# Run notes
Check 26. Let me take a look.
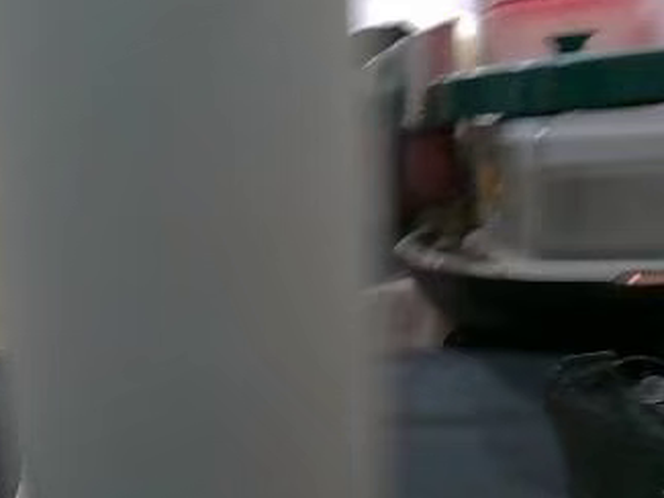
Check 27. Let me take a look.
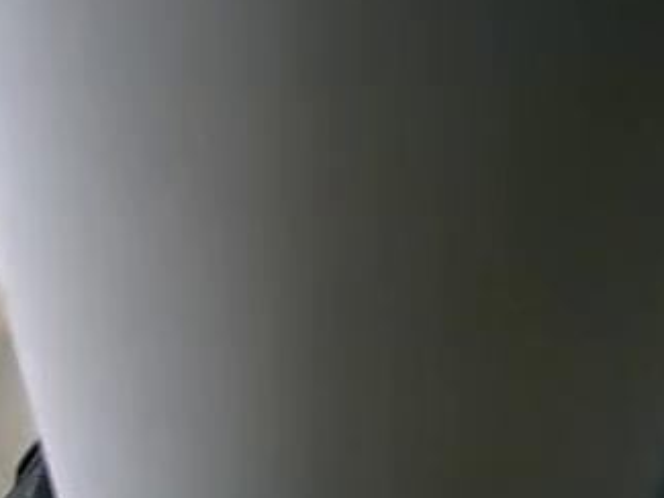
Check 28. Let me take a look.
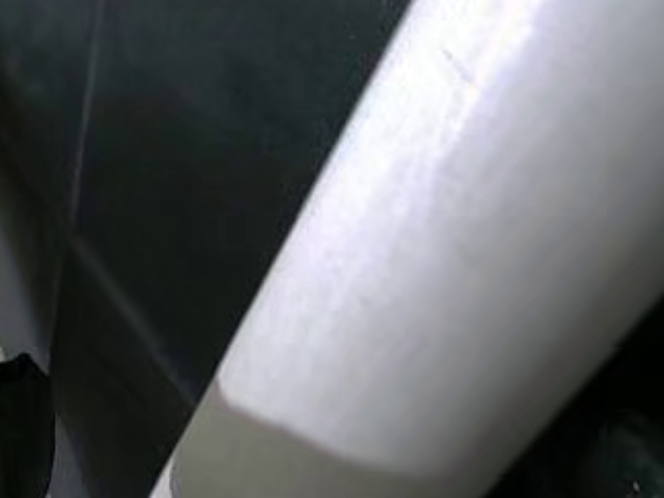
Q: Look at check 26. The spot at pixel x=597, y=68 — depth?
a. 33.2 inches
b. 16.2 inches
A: a
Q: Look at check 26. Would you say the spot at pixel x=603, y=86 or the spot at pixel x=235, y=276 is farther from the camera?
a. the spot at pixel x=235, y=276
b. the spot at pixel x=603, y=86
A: b
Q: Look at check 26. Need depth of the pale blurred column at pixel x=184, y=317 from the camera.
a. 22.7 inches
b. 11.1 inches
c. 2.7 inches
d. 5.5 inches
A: c
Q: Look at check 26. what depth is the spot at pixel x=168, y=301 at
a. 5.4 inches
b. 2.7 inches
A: b
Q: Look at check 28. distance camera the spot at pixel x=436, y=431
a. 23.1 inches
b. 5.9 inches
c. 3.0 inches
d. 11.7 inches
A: c
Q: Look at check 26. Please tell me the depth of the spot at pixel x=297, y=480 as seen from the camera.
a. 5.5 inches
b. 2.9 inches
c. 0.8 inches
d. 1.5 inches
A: b
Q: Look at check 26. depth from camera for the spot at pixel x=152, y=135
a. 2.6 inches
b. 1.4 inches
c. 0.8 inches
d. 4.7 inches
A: a
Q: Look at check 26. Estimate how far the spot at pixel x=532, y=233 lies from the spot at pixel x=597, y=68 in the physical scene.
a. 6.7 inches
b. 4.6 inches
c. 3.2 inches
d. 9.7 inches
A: a
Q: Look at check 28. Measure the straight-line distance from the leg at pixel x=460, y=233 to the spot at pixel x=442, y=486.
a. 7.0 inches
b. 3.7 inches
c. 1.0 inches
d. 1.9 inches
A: c
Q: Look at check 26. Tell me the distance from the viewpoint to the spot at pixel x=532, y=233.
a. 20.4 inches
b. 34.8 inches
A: b
